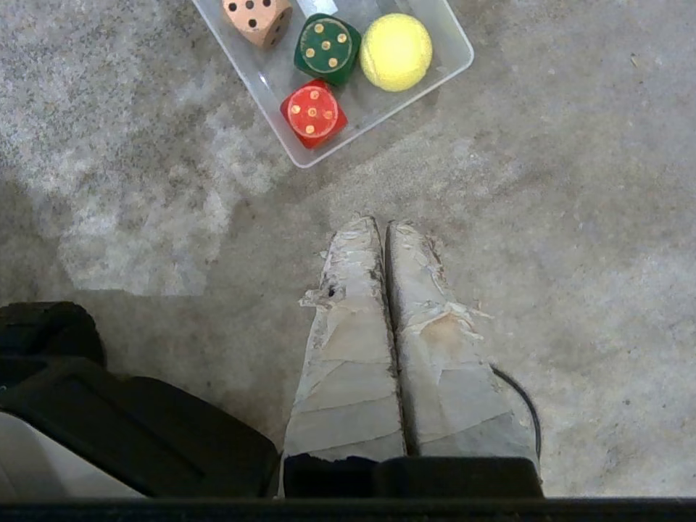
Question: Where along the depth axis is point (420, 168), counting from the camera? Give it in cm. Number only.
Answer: 48.5

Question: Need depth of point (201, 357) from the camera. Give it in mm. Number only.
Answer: 536

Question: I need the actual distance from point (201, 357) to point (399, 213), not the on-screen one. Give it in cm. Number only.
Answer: 27.8

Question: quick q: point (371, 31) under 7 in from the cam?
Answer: no

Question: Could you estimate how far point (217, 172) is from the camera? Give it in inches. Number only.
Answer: 19.3

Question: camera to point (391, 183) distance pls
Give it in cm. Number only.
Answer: 48.9

